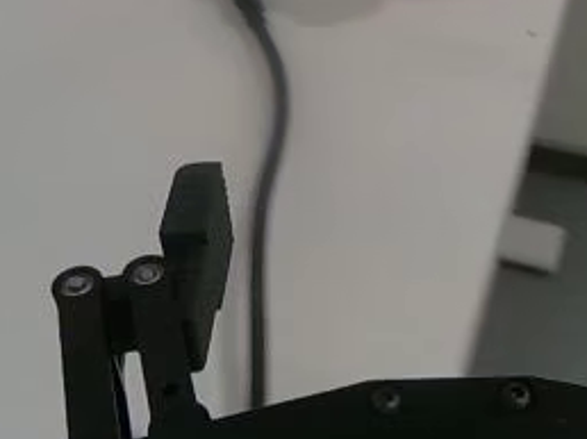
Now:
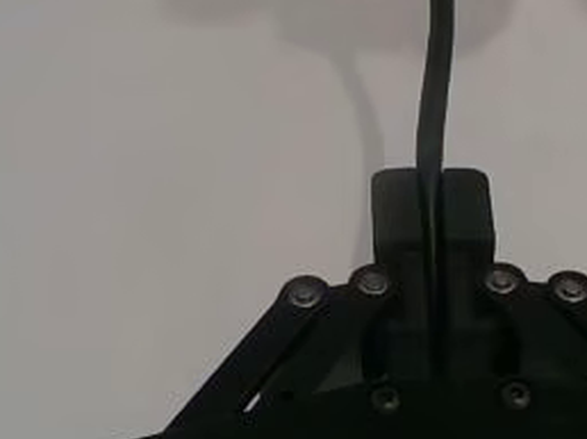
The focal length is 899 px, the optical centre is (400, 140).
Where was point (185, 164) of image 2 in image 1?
[37, 69]
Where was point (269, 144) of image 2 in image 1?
[117, 60]
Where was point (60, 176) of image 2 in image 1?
out of view
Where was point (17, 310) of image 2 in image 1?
out of view
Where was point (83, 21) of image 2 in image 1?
out of view
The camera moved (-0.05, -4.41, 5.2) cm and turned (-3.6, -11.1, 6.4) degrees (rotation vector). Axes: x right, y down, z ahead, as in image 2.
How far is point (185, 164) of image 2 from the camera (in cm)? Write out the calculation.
Match in image 1: (37, 69)
Lens distortion: small
Without the rotation = (37, 69) rotated by (3.6, 11.1, -6.4) degrees = (217, 47)
Shift in y = 47 - 164 = -117 px
Pixels from centre = 47 - 140 = -93 px
Depth = (focal length · move down - pixels from centre · move ahead) / shift = (899 · (-4.41) - (-93) · 5.2) / (-117) = (-3964.59 - (-483.6)) / (-117) = -3480.99 / (-117) = 29.8 cm
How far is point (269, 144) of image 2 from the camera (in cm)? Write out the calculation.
Match in image 1: (117, 60)
Lens distortion: small
Without the rotation = (117, 60) rotated by (3.6, 11.1, -6.4) degrees = (288, 29)
Shift in y = 29 - 144 = -115 px
Pixels from centre = 29 - 140 = -111 px
Depth = (focal length · move down - pixels from centre · move ahead) / shift = (899 · (-4.41) - (-111) · 5.2) / (-115) = (-3964.59 - (-577.2)) / (-115) = -3387.39 / (-115) = 29.5 cm
